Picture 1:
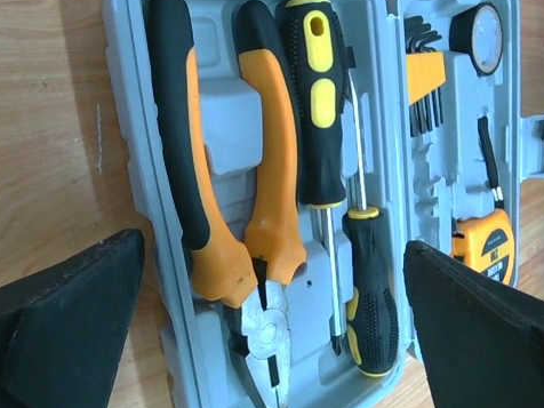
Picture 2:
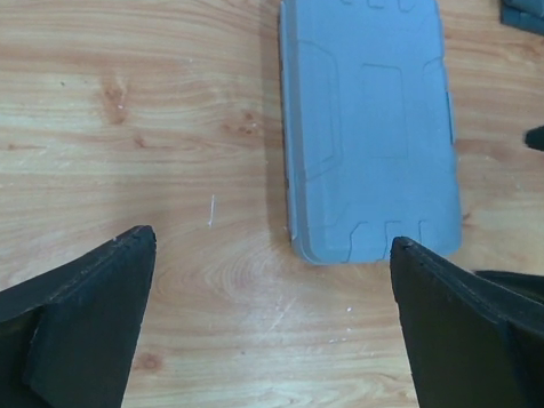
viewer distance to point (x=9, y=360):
7.1 cm.
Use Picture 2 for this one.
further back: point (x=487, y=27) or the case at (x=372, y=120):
Point (x=487, y=27).
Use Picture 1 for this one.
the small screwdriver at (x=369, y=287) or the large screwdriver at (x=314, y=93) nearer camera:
The large screwdriver.
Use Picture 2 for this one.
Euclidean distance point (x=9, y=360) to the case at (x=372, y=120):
26.1 cm.
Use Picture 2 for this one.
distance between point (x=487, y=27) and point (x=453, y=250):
22.5 cm.
